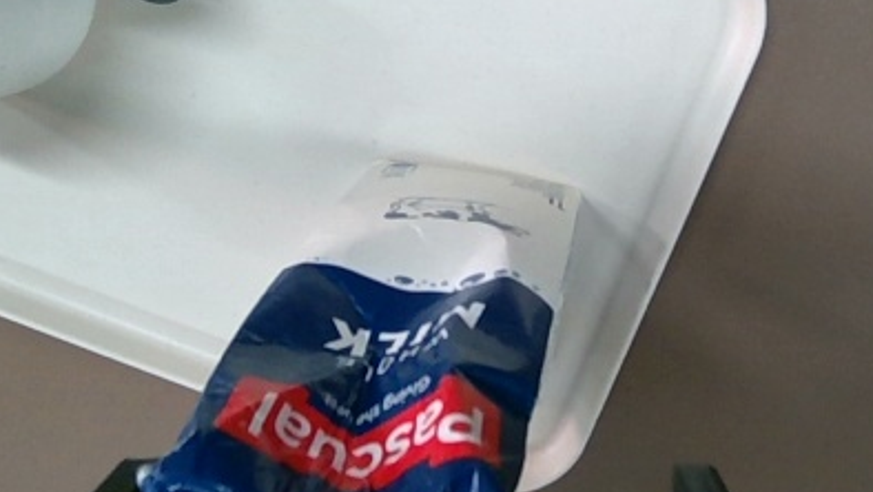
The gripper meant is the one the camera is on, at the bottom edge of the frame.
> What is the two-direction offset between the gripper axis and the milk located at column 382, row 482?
6 millimeters left, then 12 millimeters up
